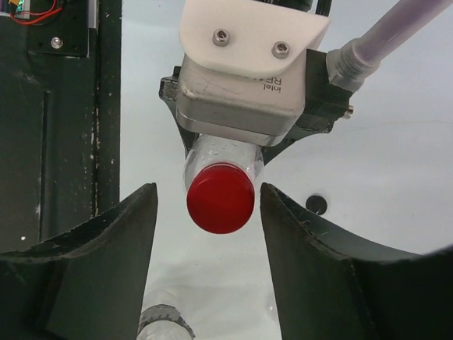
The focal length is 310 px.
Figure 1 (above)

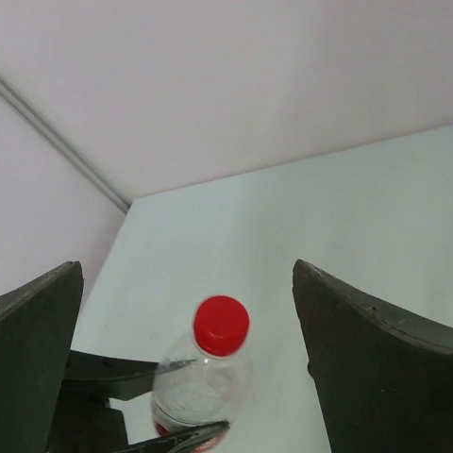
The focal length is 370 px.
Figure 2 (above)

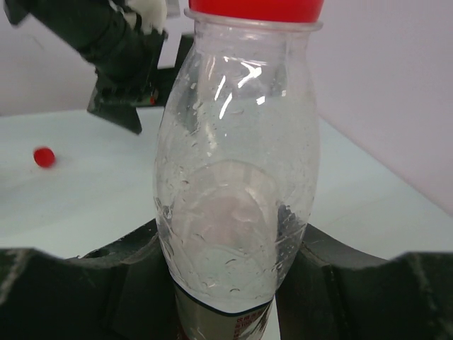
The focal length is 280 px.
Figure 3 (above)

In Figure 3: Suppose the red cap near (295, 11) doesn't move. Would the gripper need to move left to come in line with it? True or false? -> False.
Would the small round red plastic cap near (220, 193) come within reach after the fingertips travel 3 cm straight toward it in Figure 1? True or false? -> True.
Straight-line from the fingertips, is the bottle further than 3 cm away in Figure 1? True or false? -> False.
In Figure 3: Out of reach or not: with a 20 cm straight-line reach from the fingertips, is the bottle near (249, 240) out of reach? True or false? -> False.
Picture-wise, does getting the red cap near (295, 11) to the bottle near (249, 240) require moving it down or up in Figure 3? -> Down.
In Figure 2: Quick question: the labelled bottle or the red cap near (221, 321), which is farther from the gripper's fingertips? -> The labelled bottle.
